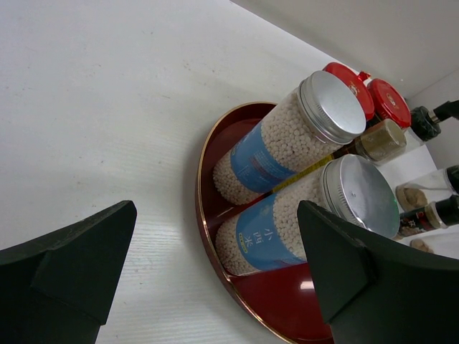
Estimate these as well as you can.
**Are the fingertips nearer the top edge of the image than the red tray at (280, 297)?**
Yes.

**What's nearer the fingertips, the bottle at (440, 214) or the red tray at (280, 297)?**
The red tray.

